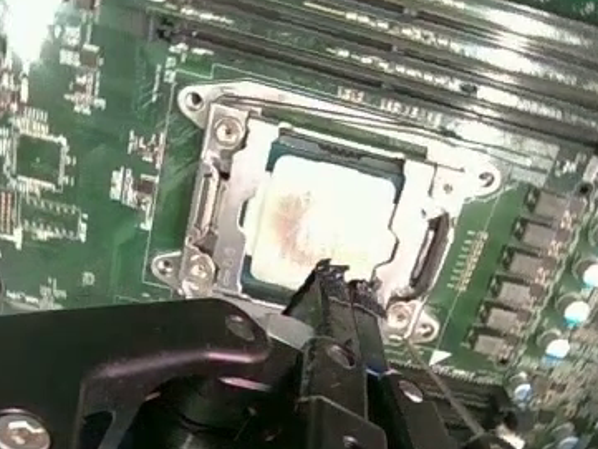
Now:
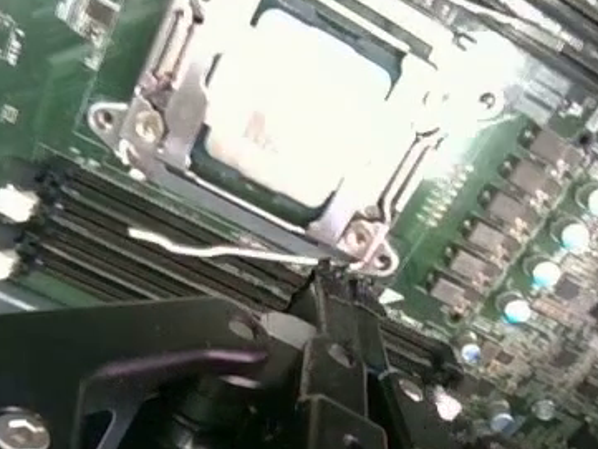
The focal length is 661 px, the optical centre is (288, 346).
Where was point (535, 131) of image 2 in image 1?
[536, 194]
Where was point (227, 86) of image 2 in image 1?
[259, 222]
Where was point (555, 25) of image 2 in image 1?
[532, 104]
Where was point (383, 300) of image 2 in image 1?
[434, 359]
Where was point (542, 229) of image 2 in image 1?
[564, 272]
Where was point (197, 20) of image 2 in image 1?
[224, 176]
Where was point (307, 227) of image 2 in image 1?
hidden
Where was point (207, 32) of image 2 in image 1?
[234, 184]
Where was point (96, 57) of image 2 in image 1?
[148, 220]
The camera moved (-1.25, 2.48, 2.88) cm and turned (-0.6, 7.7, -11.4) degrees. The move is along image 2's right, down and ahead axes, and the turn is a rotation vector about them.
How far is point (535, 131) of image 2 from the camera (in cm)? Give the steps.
In image 1: (536, 194)
Lens distortion: small
With the camera's turn undone = (536, 194) rotated by (0.6, -7.7, 11.4) degrees = (464, 235)
Parallax in y = 235 - 131 = 104 px
Pixels from centre = 235 - 346 = -111 px
Depth = (focal length · move down - pixels from centre · move ahead) / parallax = (661 · 2.48 - (-111) · 2.88) / 104 = (1639.28 - (-319.68)) / 104 = 1958.96 / 104 = 18.8 cm
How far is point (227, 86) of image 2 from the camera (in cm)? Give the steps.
In image 1: (259, 222)
Lens distortion: small
With the camera's turn undone = (259, 222) rotated by (0.6, -7.7, 11.4) degrees = (196, 201)
Parallax in y = 201 - 86 = 115 px
Pixels from centre = 201 - 346 = -145 px
Depth = (focal length · move down - pixels from centre · move ahead) / parallax = (661 · 2.48 - (-145) · 2.88) / 115 = (1639.28 - (-417.6)) / 115 = 2056.88 / 115 = 17.9 cm
